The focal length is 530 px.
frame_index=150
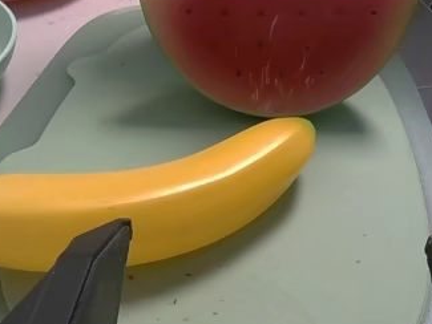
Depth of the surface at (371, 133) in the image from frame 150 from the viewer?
It's about 11.1 inches away.

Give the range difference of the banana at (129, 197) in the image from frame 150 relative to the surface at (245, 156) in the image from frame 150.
About -1.1 inches.

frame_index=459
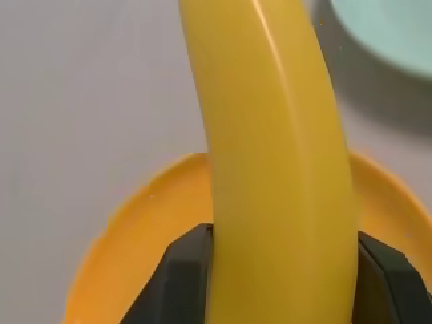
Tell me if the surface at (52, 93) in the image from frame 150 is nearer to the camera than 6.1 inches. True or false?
False.

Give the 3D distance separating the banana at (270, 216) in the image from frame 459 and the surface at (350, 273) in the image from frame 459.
0.8 inches

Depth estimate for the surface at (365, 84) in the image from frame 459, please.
Depth: 11.0 inches.

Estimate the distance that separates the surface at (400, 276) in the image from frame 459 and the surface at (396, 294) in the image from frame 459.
I get 0.2 inches.

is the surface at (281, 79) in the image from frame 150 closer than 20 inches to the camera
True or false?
True.

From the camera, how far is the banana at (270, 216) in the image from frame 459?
Roughly 4.1 inches.

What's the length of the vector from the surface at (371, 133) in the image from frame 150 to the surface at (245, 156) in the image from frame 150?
That's roughly 4.1 inches.

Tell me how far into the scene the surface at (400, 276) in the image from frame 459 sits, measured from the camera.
It's 4.0 inches away.

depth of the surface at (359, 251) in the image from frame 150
Close to 8.2 inches.

